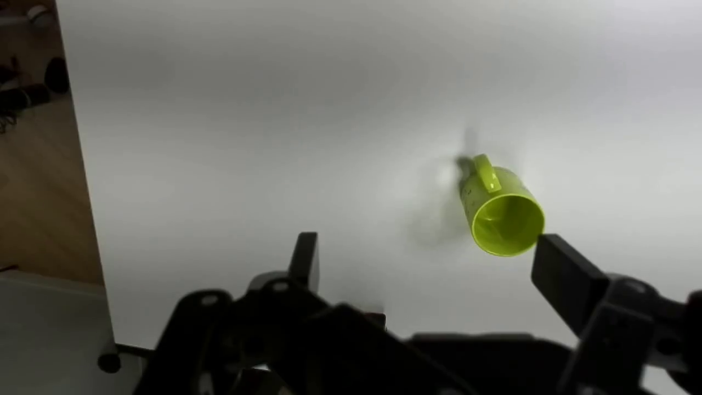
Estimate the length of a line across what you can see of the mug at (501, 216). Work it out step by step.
Real span ≈ 12.3 cm
Endpoints: (468, 174), (528, 249)
Span in pixels = √((528 − 468)² + (249 − 174)²) = 96 px
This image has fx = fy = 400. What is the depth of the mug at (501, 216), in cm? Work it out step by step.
Depth = focal length × real span ÷ span in pixels = 400 × 12.3 ÷ 96 = 51.2 cm
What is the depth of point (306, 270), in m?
0.127
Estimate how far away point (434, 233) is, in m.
0.606
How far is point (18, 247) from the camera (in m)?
1.983
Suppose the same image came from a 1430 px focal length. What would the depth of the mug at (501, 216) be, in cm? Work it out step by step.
Depth = focal length × real span ÷ span in pixels = 1430 × 12.3 ÷ 96 = 183.2 cm
